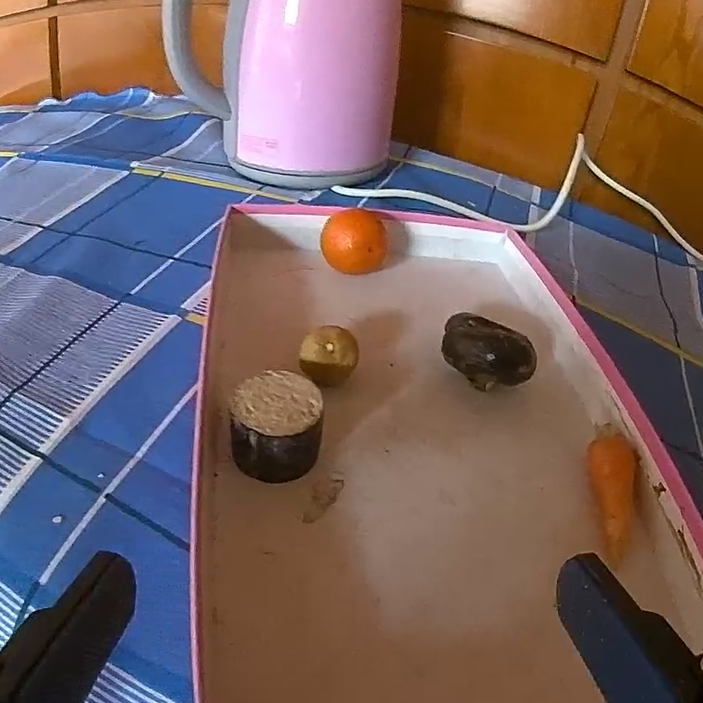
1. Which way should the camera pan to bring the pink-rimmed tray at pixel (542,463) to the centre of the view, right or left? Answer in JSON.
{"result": "right"}
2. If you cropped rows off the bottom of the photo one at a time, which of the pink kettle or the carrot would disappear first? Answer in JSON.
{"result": "the carrot"}
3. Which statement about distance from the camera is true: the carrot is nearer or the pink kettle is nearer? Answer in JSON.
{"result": "the carrot is nearer"}
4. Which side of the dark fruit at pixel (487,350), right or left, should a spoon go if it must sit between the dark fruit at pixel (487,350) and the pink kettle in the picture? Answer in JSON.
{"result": "left"}
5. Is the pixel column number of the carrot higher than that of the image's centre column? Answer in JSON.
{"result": "yes"}
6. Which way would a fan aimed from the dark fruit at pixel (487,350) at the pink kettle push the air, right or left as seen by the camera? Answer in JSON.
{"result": "left"}
